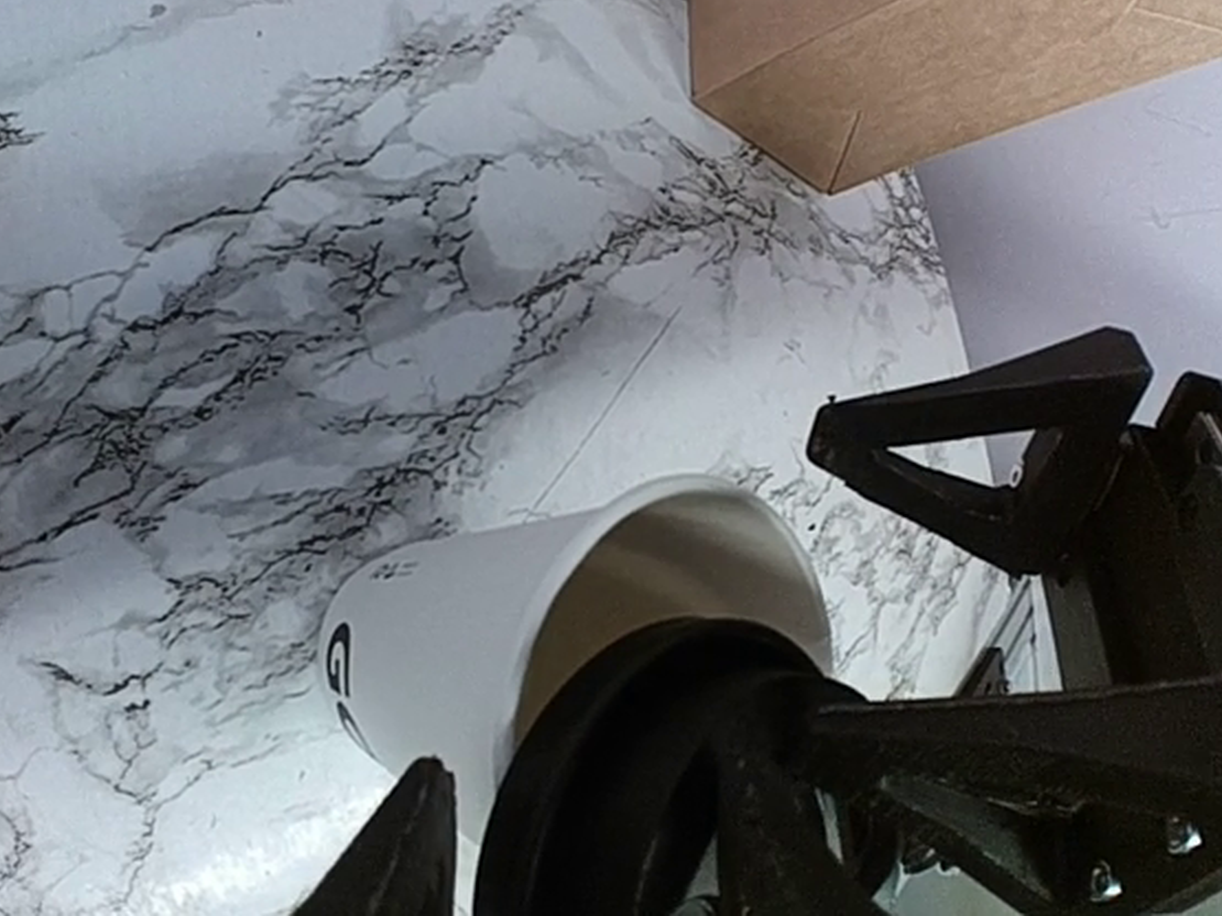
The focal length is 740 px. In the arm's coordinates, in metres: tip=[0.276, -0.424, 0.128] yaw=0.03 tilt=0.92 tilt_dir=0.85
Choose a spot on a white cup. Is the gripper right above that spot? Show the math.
White cup: at (448, 641)
Spot straight below the gripper: (584, 789)
Error right in the image: about 0.000 m
Error up in the image: about 0.018 m
Image right, in the arm's axes = (cos(yaw), sin(yaw)) = (cos(0.03), sin(0.03)) = (1.000, 0.030)
Image up, in the arm's axes = (-sin(yaw), cos(yaw)) = (-0.030, 1.000)
Move = error right * image right + error up * image up = 0.000 * (1.000, 0.030) + 0.018 * (-0.030, 1.000) = (-0.001, 0.018) m
Target = tip + move = (0.276, -0.424) + (-0.001, 0.018) = (0.275, -0.406) m
Length of the move = sqrt((-0.001)^2 + 0.018^2) = 0.018 m
Lined up (within 0.02 m)? 0.018 < 0.02, so yes
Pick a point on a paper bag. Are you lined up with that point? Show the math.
Paper bag: at (895, 12)
Spot straight below the gripper: (584, 789)
Error right in the image: about 0.177 m
Error up in the image: about 0.235 m
Image right, in the arm's axes = (cos(yaw), sin(yaw)) = (cos(0.03), sin(0.03)) = (1.000, 0.030)
Image up, in the arm's axes = (-sin(yaw), cos(yaw)) = (-0.030, 1.000)
Move = error right * image right + error up * image up = 0.177 * (1.000, 0.030) + 0.235 * (-0.030, 1.000) = (0.170, 0.240) m
Target = tip + move = (0.276, -0.424) + (0.170, 0.240) = (0.446, -0.184) m
Length of the move = sqrt(0.170^2 + 0.240^2) = 0.294 m
Lined up (within 0.02 m)? 0.294 >= 0.02, so no
